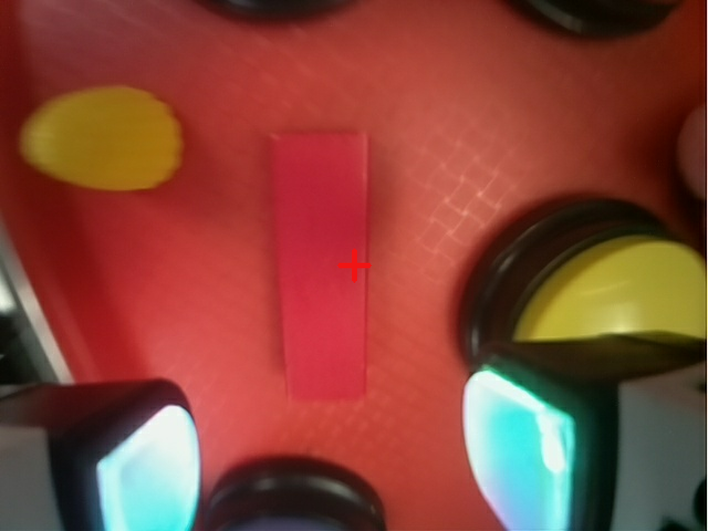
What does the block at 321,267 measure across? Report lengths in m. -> 0.027 m.
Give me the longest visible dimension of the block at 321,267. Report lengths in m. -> 0.088 m.
